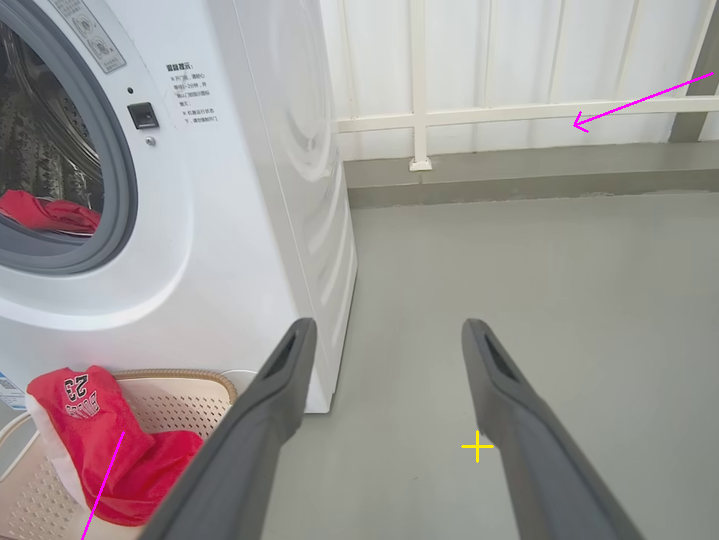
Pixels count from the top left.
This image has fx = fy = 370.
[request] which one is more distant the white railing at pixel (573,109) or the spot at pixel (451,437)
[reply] the white railing at pixel (573,109)
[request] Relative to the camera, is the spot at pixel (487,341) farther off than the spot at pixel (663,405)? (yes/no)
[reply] no
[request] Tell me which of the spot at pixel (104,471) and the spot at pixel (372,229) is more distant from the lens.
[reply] the spot at pixel (372,229)
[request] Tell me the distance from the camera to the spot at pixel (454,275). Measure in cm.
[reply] 87.8 centimetres
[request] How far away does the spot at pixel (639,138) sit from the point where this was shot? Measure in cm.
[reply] 124.5 centimetres
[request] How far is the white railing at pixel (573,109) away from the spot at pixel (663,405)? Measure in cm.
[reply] 97.1 centimetres
